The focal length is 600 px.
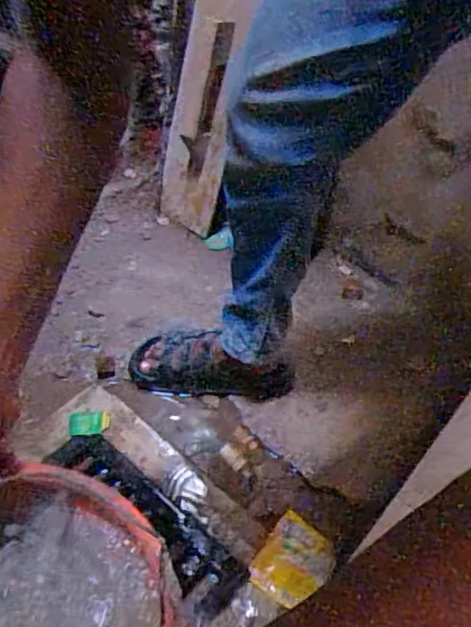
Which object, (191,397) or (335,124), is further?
(191,397)

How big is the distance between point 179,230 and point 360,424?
570mm

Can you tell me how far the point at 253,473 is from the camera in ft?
3.140

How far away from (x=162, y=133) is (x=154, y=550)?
0.925 metres

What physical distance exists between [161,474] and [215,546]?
13.7cm

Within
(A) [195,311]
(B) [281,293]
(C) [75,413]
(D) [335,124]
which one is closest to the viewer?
(D) [335,124]

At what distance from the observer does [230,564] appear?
0.855 meters

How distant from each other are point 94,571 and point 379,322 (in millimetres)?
732

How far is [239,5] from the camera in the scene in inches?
40.25

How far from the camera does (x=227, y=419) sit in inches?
39.60

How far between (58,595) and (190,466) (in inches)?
18.71

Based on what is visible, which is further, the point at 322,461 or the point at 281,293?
the point at 322,461

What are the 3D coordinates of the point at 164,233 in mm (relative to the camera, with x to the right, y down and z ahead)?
(-152, -172, 1278)

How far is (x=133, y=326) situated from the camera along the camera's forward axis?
1.109 metres

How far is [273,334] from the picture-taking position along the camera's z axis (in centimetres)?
88.5

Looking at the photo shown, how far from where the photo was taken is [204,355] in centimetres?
103.2

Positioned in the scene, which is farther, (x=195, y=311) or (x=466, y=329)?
(x=195, y=311)

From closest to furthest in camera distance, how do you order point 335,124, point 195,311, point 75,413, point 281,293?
point 335,124 → point 281,293 → point 75,413 → point 195,311

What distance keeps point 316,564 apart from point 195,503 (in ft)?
0.647

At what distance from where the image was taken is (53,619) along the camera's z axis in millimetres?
464

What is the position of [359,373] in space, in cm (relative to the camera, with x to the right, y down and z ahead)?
(21.8, 10.5, 105.6)

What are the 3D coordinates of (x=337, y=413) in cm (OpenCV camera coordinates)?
(17.5, 17.1, 102.8)

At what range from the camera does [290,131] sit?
2.179ft
